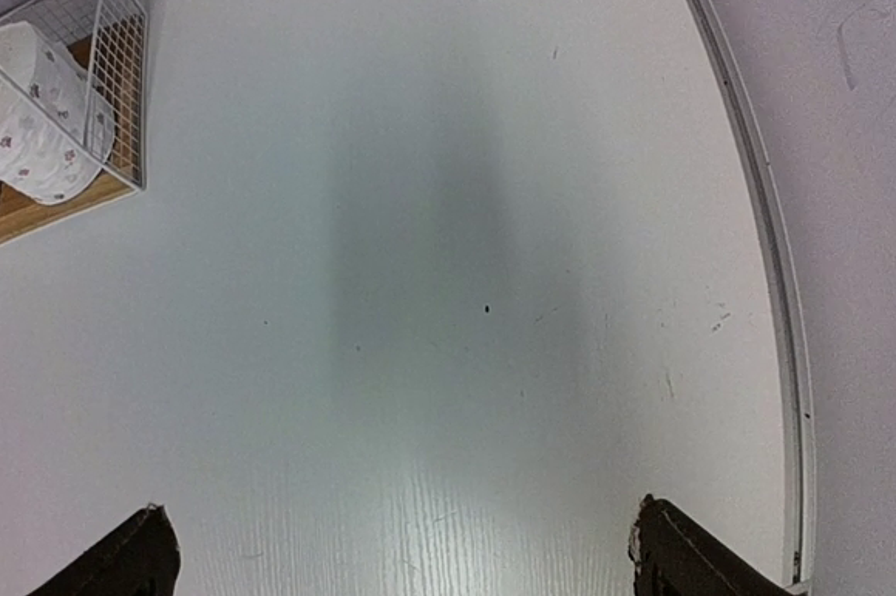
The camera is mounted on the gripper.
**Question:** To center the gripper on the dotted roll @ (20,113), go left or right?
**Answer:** Going by the photo, left.

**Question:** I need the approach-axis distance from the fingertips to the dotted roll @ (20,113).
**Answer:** 0.241 m or so.

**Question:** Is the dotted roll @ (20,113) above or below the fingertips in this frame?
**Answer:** The dotted roll @ (20,113) appears above the fingertips in the frame.

